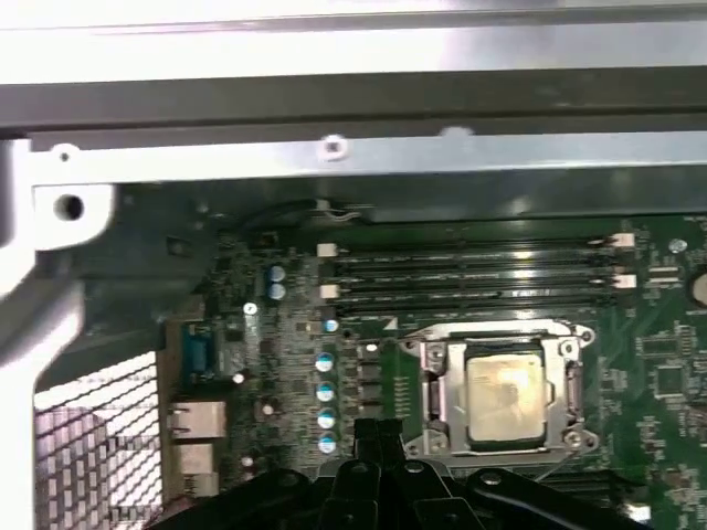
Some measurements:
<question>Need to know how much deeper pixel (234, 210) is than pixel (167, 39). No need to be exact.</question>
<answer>9 cm</answer>
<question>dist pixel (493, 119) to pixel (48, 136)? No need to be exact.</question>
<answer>8 cm</answer>
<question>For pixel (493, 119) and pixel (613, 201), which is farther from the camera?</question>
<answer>Pixel (613, 201)</answer>
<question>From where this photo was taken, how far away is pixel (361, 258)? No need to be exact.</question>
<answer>23 cm</answer>
